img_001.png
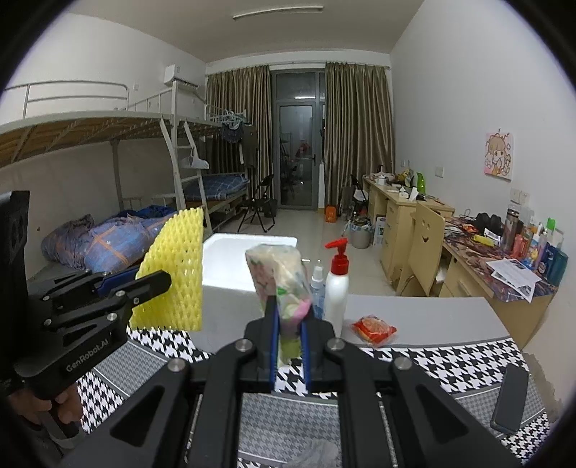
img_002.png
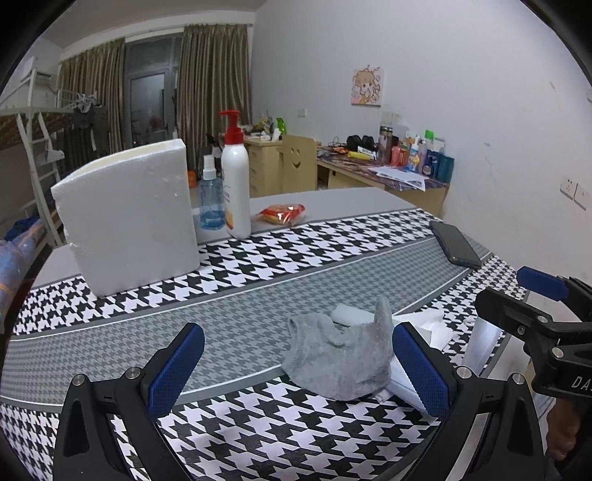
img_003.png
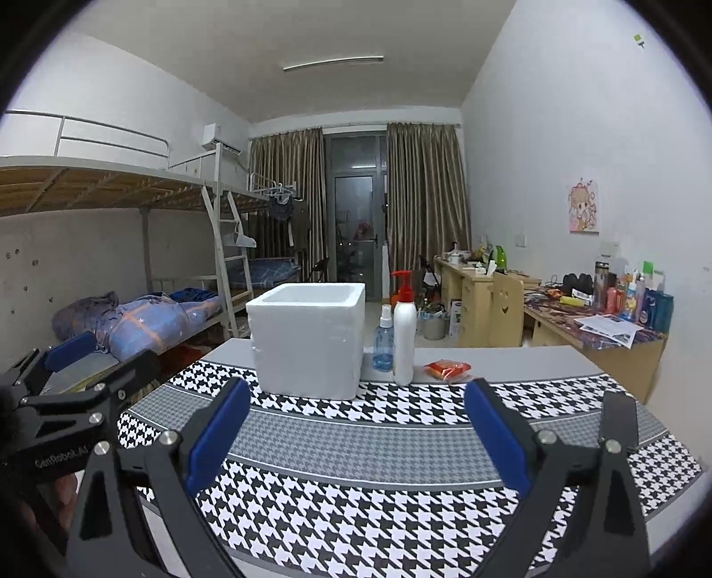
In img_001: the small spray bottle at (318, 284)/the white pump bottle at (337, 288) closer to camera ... The white pump bottle
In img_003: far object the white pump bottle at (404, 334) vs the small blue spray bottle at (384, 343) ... The small blue spray bottle
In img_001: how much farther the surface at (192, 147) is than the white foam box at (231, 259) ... 133.2 centimeters
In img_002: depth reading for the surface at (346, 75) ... 130.4 centimeters
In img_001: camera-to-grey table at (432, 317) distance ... 40.5 centimeters
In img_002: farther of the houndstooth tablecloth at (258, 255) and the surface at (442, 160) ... The surface at (442, 160)
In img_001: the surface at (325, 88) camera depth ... 295.3 centimeters
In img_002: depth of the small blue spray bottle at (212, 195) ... 34.7 centimeters
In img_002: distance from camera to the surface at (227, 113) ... 25.4 centimeters
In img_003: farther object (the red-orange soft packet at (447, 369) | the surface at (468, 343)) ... The surface at (468, 343)
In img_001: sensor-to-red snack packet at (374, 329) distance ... 36.8 centimeters
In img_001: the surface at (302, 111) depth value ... 333.7 centimeters
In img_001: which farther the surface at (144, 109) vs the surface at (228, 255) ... The surface at (144, 109)
